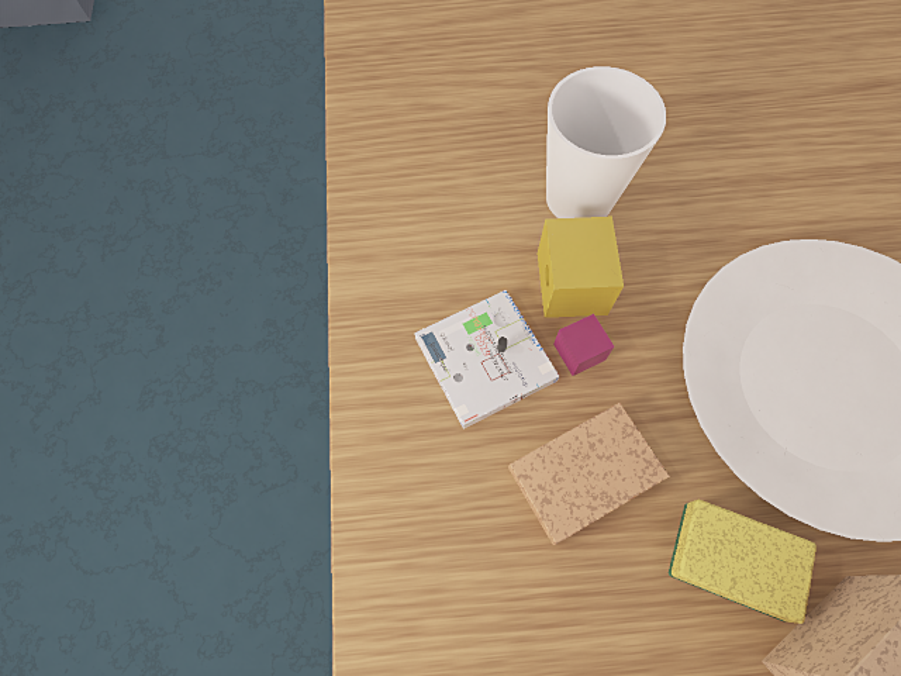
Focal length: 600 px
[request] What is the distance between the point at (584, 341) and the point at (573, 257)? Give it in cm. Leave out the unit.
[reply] 6.8
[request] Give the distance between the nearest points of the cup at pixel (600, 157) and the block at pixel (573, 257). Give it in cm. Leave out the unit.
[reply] 2.0
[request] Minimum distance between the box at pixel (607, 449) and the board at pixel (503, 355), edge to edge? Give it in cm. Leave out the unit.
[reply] 4.2
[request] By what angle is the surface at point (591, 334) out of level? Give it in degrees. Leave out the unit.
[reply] 0
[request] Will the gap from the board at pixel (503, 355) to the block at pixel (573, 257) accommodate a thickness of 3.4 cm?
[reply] No
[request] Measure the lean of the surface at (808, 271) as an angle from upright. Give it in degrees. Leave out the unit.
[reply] 67
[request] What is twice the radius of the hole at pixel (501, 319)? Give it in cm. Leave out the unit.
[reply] 1.4
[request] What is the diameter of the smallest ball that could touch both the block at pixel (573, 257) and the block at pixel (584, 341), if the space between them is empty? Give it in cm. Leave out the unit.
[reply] 1.2
